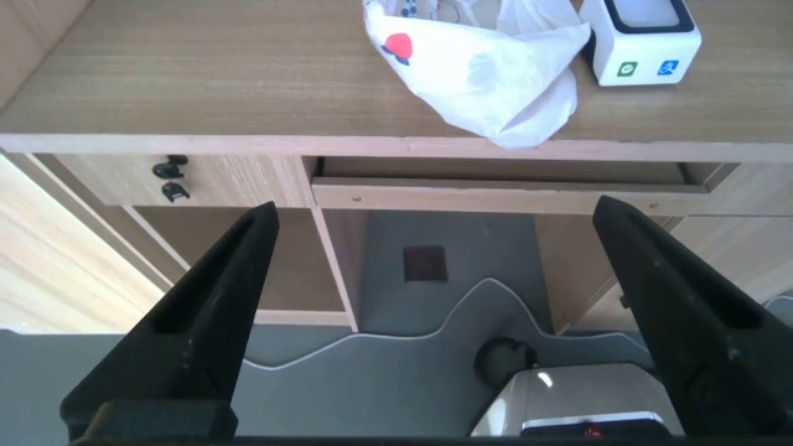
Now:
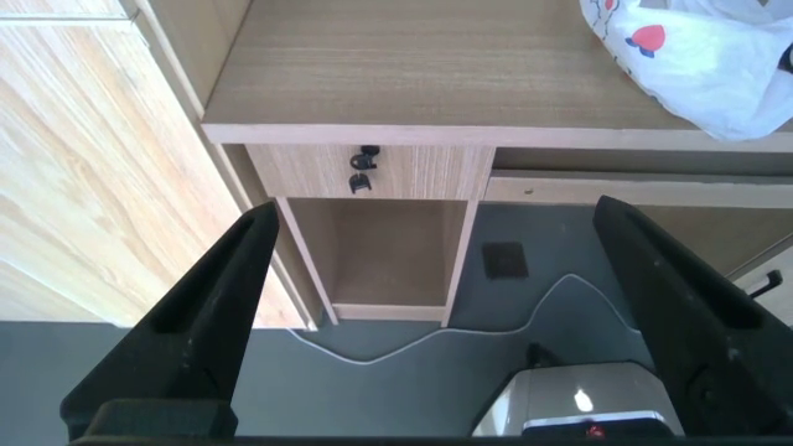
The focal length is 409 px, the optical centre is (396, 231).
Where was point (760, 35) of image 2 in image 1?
[509, 43]
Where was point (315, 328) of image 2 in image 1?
hidden
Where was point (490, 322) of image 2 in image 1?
[401, 327]
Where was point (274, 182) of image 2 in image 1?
[103, 191]
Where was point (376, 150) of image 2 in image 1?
[184, 159]
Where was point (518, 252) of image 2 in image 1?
[439, 256]
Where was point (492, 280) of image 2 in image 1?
[409, 284]
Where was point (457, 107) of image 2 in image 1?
[249, 115]
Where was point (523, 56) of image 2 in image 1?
[336, 64]
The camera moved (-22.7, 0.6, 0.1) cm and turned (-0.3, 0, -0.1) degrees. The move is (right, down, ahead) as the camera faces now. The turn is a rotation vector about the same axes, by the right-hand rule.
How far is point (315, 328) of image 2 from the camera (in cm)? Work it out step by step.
In image 1: hidden, so can't triangulate
Estimated depth: about 101.0 cm
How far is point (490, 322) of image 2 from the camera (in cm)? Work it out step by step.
In image 1: (401, 327)
Lens distortion: small
Without the rotation = (401, 327) rotated by (0.3, 0, 0.1) degrees = (401, 325)
Parallax in x = 401 - 490 = -89 px
Pixels from centre = 401 - 396 = 5 px
Depth = (focal length * move right - pixels from centre * move ahead) / parallax = (409 * (-22.7) - 5 * 0.1) / (-89) = (-9284.3 - 0.5) / (-89) = -9284.8 / (-89) = 104.3 cm
